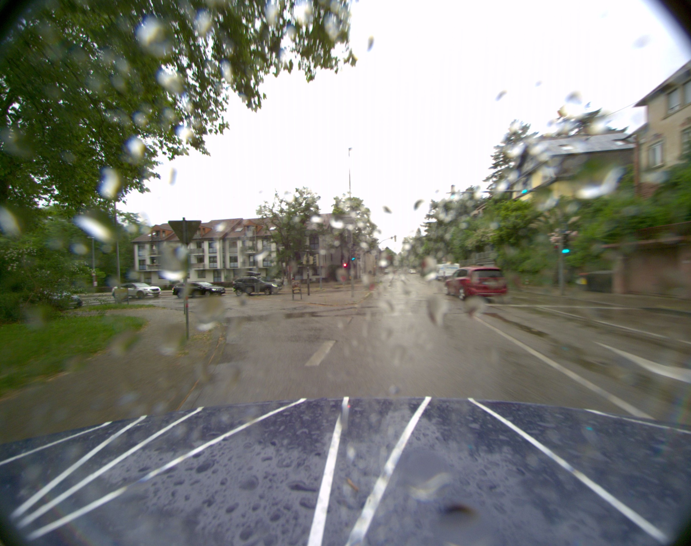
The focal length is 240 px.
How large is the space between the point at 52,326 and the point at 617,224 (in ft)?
82.0

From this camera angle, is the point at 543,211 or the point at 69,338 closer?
the point at 69,338

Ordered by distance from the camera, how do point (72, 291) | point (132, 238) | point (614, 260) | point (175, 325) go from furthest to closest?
point (132, 238) → point (614, 260) → point (72, 291) → point (175, 325)

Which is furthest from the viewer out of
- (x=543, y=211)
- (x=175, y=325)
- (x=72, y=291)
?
(x=543, y=211)

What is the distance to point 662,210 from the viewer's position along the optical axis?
509 inches

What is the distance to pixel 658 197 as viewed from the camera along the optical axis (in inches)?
529

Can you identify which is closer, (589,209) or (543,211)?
(543,211)

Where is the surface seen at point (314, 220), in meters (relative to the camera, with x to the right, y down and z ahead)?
(-5.02, -8.52, 37.65)

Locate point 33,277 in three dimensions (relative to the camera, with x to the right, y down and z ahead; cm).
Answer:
(-1304, 7, 1011)

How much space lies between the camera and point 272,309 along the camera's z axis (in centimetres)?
1302

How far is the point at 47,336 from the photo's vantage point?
22.9 feet

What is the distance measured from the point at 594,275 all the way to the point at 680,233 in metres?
3.49

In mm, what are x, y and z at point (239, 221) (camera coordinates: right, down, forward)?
(-21530, -10891, 48703)

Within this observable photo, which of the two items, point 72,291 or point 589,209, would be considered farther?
point 589,209

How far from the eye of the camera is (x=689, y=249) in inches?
359

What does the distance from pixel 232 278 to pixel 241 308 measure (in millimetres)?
33824

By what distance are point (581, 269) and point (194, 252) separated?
5169cm

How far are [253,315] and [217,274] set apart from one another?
40.2 metres

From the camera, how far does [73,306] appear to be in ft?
33.9

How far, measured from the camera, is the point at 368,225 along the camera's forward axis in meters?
43.8

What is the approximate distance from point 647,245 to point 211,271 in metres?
51.9

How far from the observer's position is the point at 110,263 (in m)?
47.7

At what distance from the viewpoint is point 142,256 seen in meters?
47.0
